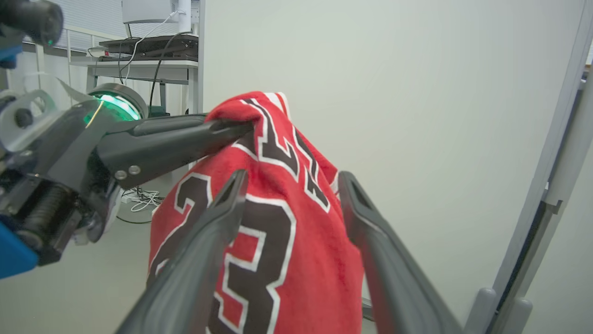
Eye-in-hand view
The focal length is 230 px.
Input: The desk seen at <142, 72> is less than 250 centimeters from camera, true? (yes/no)
Output: Yes.
Input: Which is at a greater distance from the camera, pixel <148, 127> or pixel <383, 165>? Reply in plain English.
Output: Of pixel <148, 127> and pixel <383, 165>, the one with the larger depth is pixel <383, 165>.
Input: which is deeper pixel <209, 254> or pixel <126, 57>
Reply in plain English.
Output: Comparing pixel <126, 57> and pixel <209, 254>, the more distant object is pixel <126, 57>.
Input: is pixel <352, 32> further away than 20 centimeters from cam
(yes/no)
Output: Yes.
Input: Say the depth of pixel <485, 66>. No need to be exact. Reply in plain English.
Output: Relative to the camera, pixel <485, 66> sits at a depth of 47 centimeters.
Input: Checking: how far is pixel <513, 300> from my camera right now? No need to be exact. Reply in plain English.
Output: Pixel <513, 300> sits 53 centimeters from the camera.
Input: Could you tell me how far apart the desk seen at <142, 72> and pixel <513, 300> really are? No need to be exact. Reply in plain English.
Output: The segment joining the desk seen at <142, 72> and pixel <513, 300> has a length of 159 centimeters.
Input: how far away is pixel <148, 127> from pixel <383, 165>
No need to be exact. Reply in plain English.
Output: The distance of pixel <383, 165> from pixel <148, 127> is about 58 centimeters.
